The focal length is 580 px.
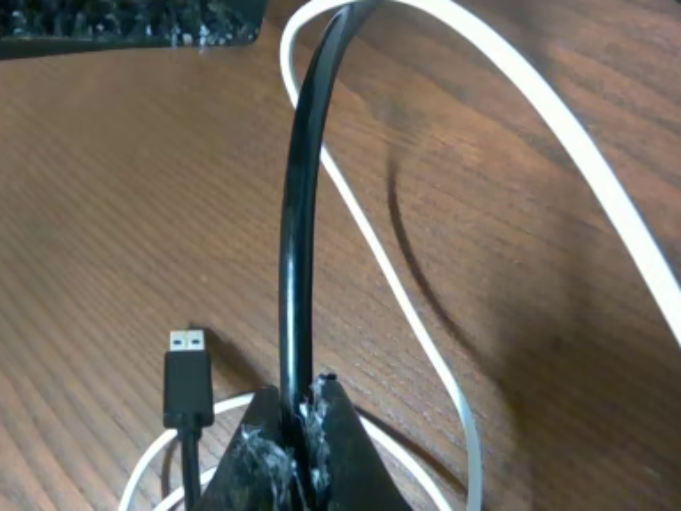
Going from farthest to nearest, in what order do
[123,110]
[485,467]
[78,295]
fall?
1. [123,110]
2. [78,295]
3. [485,467]

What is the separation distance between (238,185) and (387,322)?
0.076 meters

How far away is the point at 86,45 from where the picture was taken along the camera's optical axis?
123mm

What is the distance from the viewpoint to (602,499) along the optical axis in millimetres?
157

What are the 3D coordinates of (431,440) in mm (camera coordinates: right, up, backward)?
(26, -53, -171)

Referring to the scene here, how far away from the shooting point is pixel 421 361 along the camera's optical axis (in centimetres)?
17.8

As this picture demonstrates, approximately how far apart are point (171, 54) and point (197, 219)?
0.082m

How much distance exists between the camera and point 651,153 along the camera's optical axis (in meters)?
0.182

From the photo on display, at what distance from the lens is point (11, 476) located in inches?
7.84

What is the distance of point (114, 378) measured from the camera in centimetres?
20.1

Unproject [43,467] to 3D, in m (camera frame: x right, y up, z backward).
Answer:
(-0.106, -0.076, -0.197)

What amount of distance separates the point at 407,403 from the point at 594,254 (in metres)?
0.071

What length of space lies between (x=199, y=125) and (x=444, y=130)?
3.80 inches

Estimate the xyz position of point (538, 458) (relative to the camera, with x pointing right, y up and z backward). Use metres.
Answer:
(0.053, -0.055, -0.163)

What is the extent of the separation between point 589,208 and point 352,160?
7.7cm

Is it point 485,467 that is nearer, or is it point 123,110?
point 485,467

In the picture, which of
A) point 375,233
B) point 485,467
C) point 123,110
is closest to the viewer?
point 485,467

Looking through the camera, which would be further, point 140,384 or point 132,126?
point 132,126

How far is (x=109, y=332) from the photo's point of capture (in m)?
0.208

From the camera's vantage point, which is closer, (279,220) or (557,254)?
(557,254)

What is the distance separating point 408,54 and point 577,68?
0.057m

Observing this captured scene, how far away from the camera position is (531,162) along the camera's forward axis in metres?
0.190

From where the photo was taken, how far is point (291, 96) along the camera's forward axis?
0.217m
